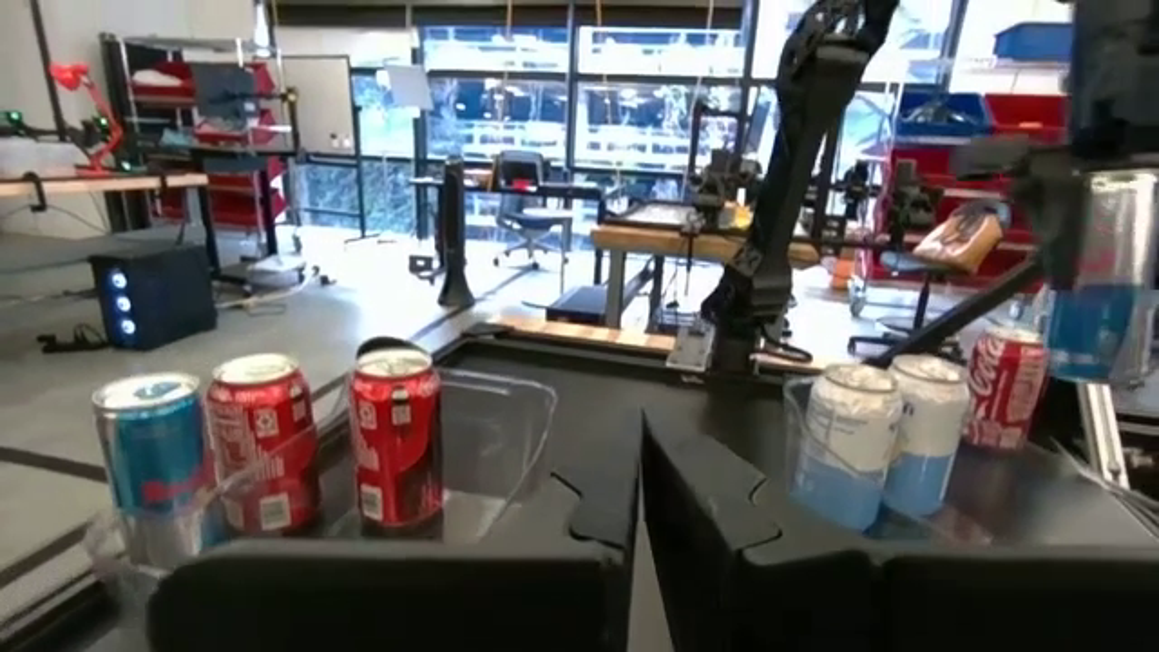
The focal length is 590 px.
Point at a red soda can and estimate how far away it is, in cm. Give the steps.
Location: (395, 392)
Endpoints: (354, 439), (441, 437)
Apparent span = sqrt((441 - 354)^2 + (439 - 437)^2) = 87 px
Physical span: about 6.0 cm
Depth = focal length * physical span / apparent span = 590 * 6.0 / 87 = 40.7 cm
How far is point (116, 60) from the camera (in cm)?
382.3
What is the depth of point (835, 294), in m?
4.043
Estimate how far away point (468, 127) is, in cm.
470.3
